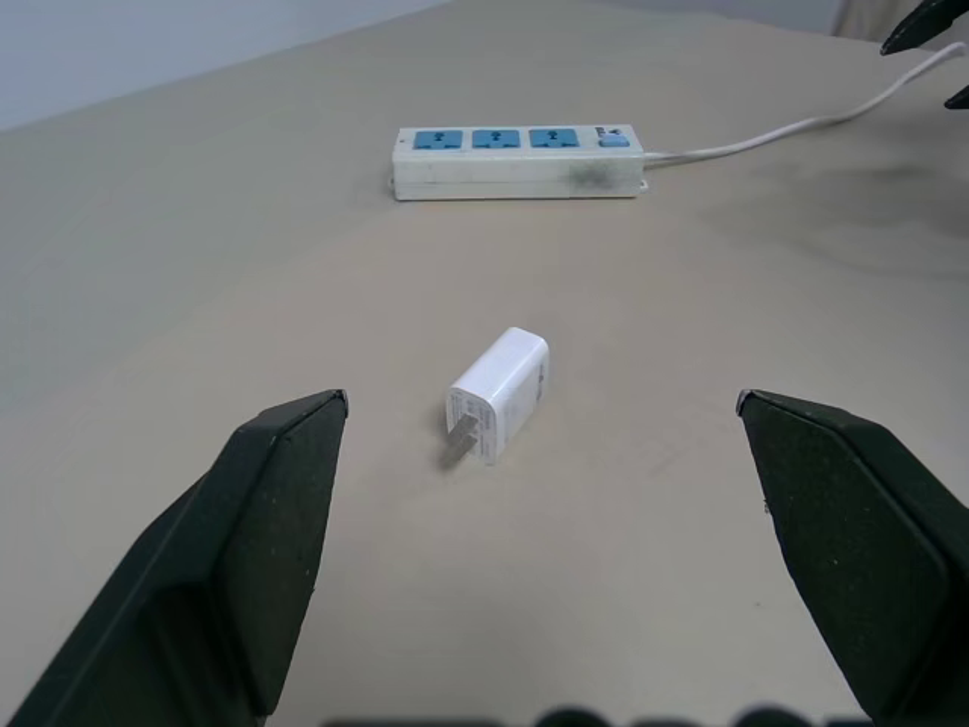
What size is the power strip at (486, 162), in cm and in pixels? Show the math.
Real size ≈ 16.7 cm
Edge pixels: (394, 164), (643, 160)
Size in the image = √((643 − 394)² + (164 − 160)²) = 249 px
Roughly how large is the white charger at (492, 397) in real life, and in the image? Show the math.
Real size ≈ 6.5 cm
Edge pixels: (445, 462), (538, 337)
Size in the image = √((538 − 445)² + (462 − 337)²) = 156 px
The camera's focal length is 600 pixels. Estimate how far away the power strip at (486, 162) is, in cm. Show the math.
Distance = focal length × real size ÷ size in the image = 600 × 16.7 ÷ 249 = 40.2 cm
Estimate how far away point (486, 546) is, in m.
0.221
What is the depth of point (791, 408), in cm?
8.7
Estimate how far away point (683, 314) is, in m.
0.319
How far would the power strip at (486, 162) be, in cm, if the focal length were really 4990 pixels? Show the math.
Distance = focal length × real size ÷ size in the image = 4990 × 16.7 ÷ 249 = 334.7 cm
